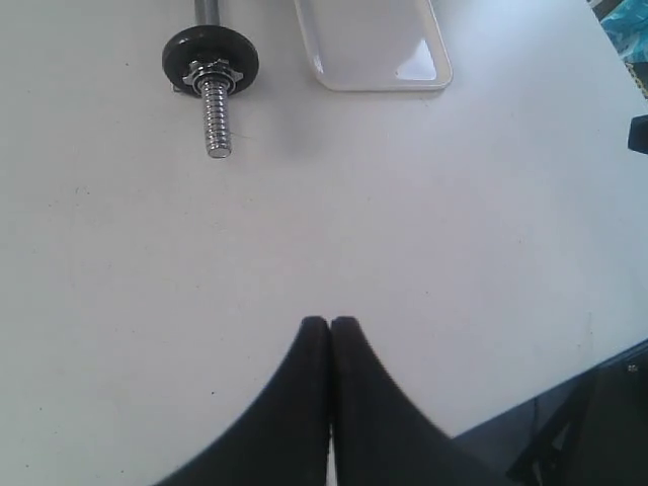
### Depth-wise, how much farther is point (536, 262) than point (77, 260)?
Estimated 0.146 m.

### How far away from the viewer does point (461, 199) sit?
0.586 m, roughly.

### Tell me which of point (370, 129) and point (33, 378) is more distant from the lens.
point (370, 129)

